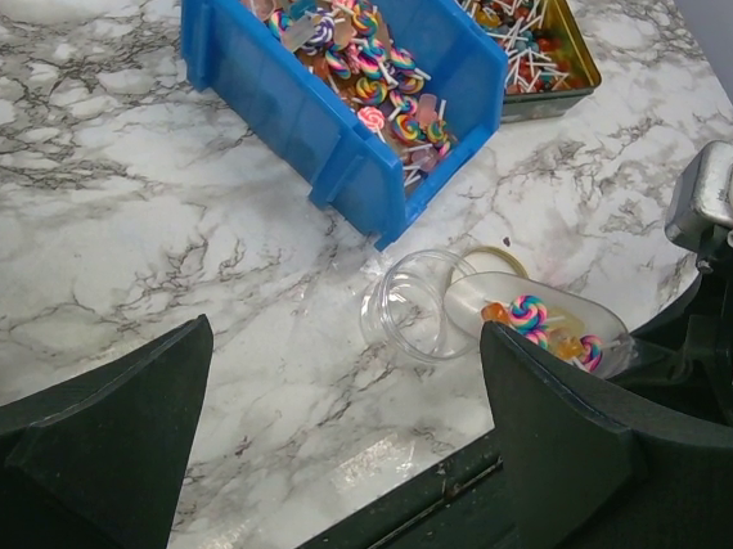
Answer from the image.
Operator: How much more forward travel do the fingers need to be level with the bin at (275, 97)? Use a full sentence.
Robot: The remaining forward travel before the fingers are even with the bin at (275, 97) is 23.4 centimeters.
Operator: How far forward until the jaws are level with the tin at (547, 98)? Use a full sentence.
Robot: For the fingertips to be even with the tin at (547, 98), the arm must advance 35.3 centimeters.
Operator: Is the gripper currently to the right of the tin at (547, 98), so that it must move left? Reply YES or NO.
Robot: NO
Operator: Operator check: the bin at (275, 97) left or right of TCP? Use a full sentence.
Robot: With the gripper as reference, the bin at (275, 97) sits to the left.
